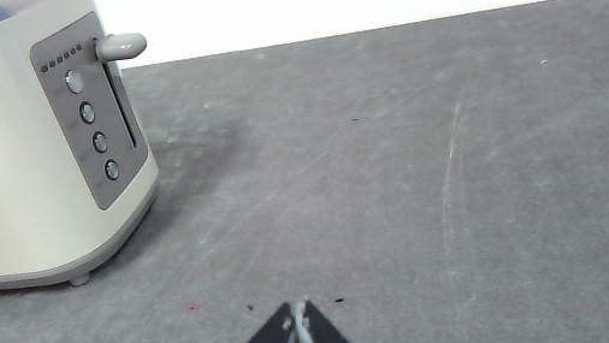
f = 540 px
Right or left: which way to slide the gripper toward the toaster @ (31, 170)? left
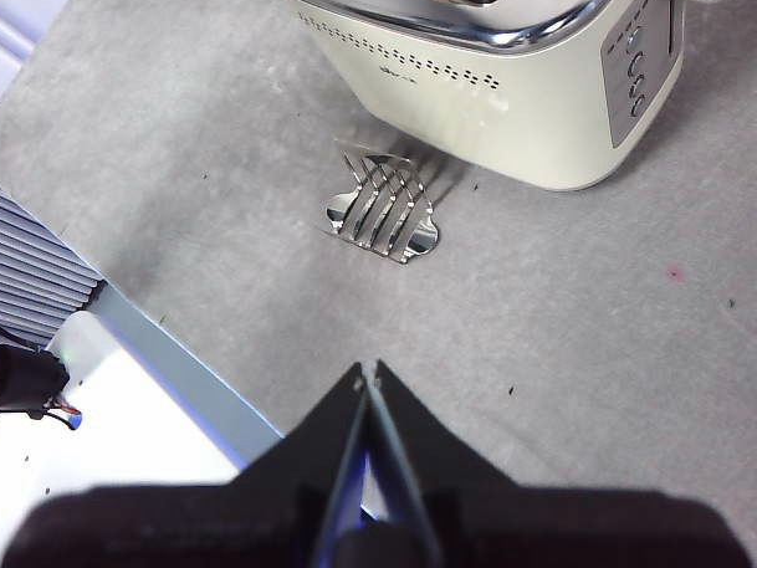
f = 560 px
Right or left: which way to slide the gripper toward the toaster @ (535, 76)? right
